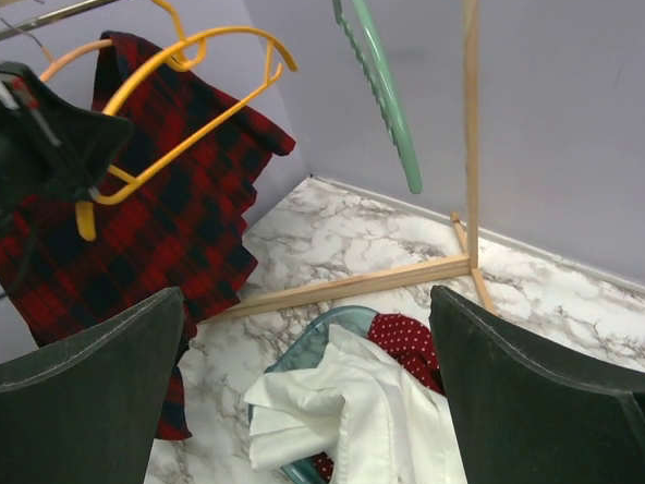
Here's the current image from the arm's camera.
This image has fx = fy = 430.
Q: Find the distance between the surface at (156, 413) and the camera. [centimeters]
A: 12.4
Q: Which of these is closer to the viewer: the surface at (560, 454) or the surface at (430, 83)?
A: surface at (560, 454)
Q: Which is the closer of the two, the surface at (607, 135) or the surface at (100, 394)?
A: surface at (100, 394)
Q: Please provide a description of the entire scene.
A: Plastic hangers and a plaid cloth are seen beside a metal rail, while a container of white and dotted red fabric rests on a marble-patterned surface below. A light wooden frame stands near plain grey walls. Dark gripper fingers appear at the lower edges, and another black mechanical device is visible at the left.
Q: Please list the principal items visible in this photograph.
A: The items in view include plastic hangers, a metal rail, a dark red and black plaid cloth, a wooden frame, and a container holding white and red fabric.
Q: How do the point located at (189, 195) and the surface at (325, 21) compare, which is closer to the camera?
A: point located at (189, 195)
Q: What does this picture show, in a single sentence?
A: The picture shows a robotic gripper's view of a clothes-hanging setup, with coloured hangers and a plaid cloth above a container of fabric.
